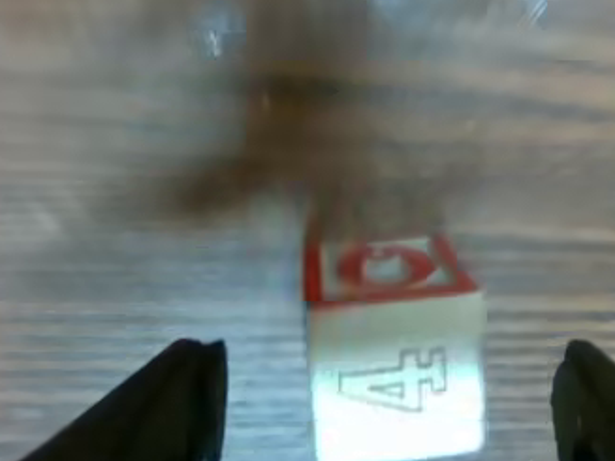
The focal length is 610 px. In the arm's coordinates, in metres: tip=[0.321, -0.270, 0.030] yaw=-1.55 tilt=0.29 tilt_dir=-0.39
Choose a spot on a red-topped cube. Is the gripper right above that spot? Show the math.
Red-topped cube: pixel (397, 313)
Spot straight below the gripper: (361, 367)
Offset right in the image ≈ 0.005 m
Offset up in the image ≈ 0.009 m
Image right, in the arm's axes = (cos(yaw), sin(yaw)) = (cos(-1.55), sin(-1.55)) = (0.021, -1.000)
Image up, in the arm's axes = (-sin(yaw), cos(yaw)) = (1.000, 0.021)
Move = offset right × image right + offset up × image up = 0.005 × (0.021, -1.000) + 0.009 × (1.000, 0.021) = (0.009, -0.005) m
Goal = tip + move = (0.321, -0.270) + (0.009, -0.005) = (0.330, -0.275) m
Distance to move = √(0.009² + (-0.005)²) = 0.010 m
Lined up (within 0.02 m)? 0.010 < 0.02, so yes
